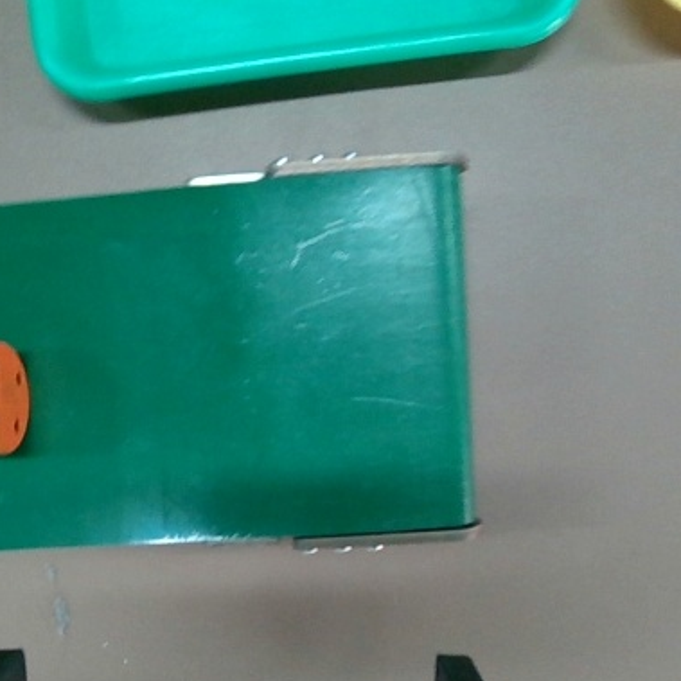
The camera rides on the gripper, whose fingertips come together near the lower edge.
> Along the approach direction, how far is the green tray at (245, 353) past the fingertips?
13.5 centimetres
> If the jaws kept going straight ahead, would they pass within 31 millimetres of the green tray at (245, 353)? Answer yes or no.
no
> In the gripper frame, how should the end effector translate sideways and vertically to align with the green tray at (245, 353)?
0.4 centimetres left; 7.2 centimetres up
